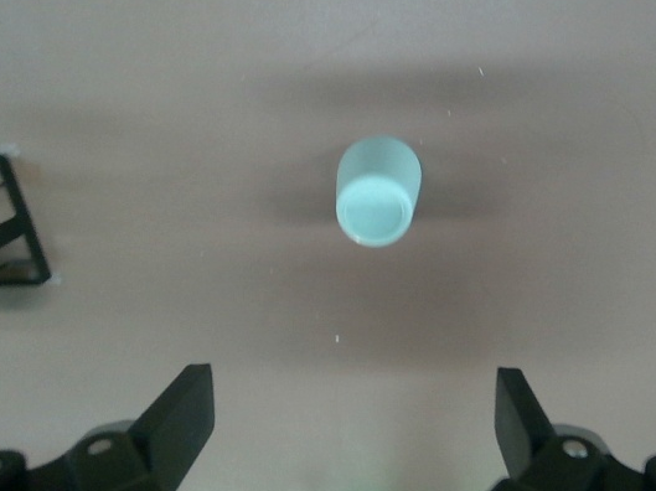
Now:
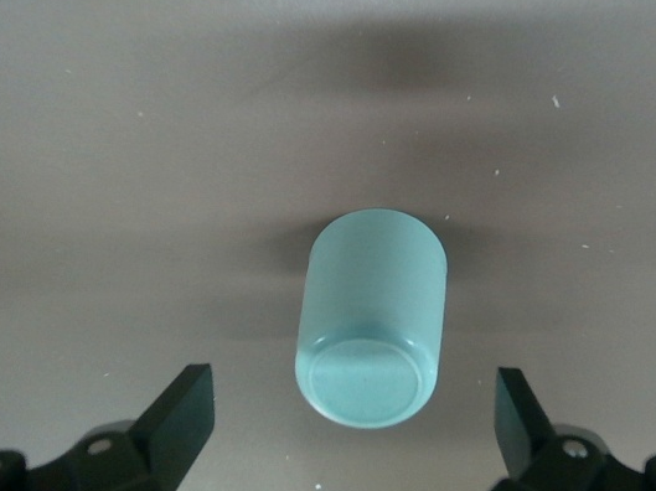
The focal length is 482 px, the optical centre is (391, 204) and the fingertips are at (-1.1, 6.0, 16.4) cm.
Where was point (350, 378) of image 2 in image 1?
[365, 209]
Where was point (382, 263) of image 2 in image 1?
[382, 158]
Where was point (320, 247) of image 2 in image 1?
[344, 157]
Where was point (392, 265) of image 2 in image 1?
[388, 159]
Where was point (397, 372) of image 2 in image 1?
[391, 205]
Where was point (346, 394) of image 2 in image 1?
[363, 219]
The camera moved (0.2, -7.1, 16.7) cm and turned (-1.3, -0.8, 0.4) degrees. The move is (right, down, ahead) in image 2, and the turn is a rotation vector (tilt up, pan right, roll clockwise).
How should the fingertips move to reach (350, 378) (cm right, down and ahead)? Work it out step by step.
Match in image 1: (365, 209)
Lens distortion: small
Without the rotation = (365, 209) rotated by (1.3, 0.8, -0.4) degrees = (372, 198)
Disparity in y = 198 - 378 = -180 px
Pixels from centre = 198 - 204 = -6 px
Depth = (focal length × move down - pixels from centre × move ahead) / disparity = (482 × (-7.1) - (-6) × 16.7) / (-180) = (-3422.2 - (-100.2)) / (-180) = -3322 / (-180) = 18.5 cm
Right of the camera = (x - centre x) × depth / focal length = (350 - 391) × 18.5 / 482 = -1.6 cm
Down from the camera = (y - centre y) × depth / focal length = (378 - 204) × 18.5 / 482 = 6.7 cm
From the fingertips = (right, down, depth) - fingertips = (-1.6, 6.7, 18.5) - (-1.1, 6.0, 16.4) = (-0.5, 0.7, 2.1) cm
Would the fingertips close on that exact spot? no
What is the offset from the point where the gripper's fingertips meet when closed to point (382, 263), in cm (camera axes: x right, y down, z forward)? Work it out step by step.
Match in image 1: (382, 158)
Lens distortion: small
Without the rotation = (382, 158) rotated by (1.3, 0.8, -0.4) degrees = (388, 147)
Disparity in y = 147 - 263 = -116 px
Pixels from centre = 147 - 204 = -57 px
Depth = (focal length × move down - pixels from centre × move ahead) / disparity = (482 × (-7.1) - (-57) × 16.7) / (-116) = (-3422.2 - (-951.9)) / (-116) = -2470.3 / (-116) = 21.3 cm
Right of the camera = (x - centre x) × depth / focal length = (382 - 391) × 21.3 / 482 = -0.4 cm
Down from the camera = (y - centre y) × depth / focal length = (263 - 204) × 21.3 / 482 = 2.6 cm
From the fingertips = (right, down, depth) - fingertips = (-0.4, 2.6, 21.3) - (-1.1, 6.0, 16.4) = (0.7, -3.4, 4.9) cm
Would the fingertips close on that exact spot? no
